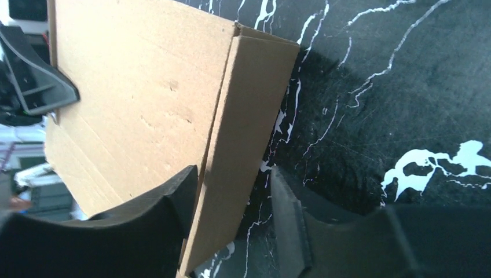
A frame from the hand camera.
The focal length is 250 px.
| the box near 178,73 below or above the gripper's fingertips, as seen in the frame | above |
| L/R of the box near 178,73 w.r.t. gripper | left |
